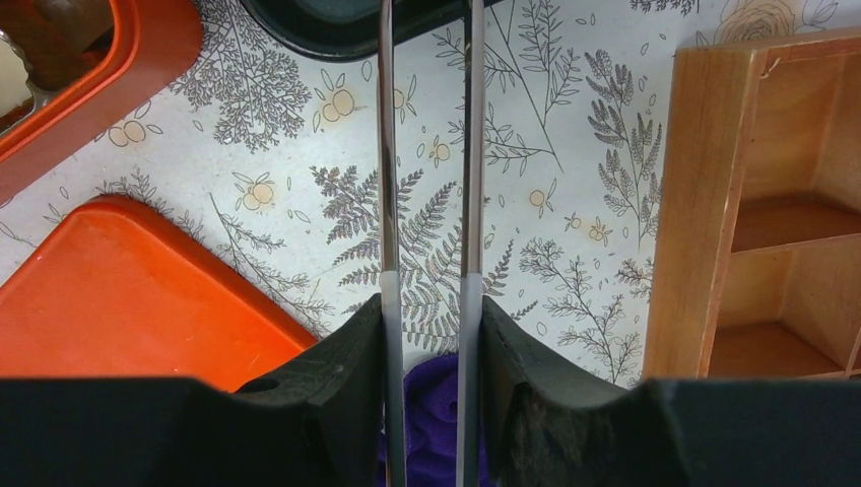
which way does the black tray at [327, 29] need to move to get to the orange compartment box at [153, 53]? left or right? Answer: Left.
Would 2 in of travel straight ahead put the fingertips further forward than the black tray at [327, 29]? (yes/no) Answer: No.
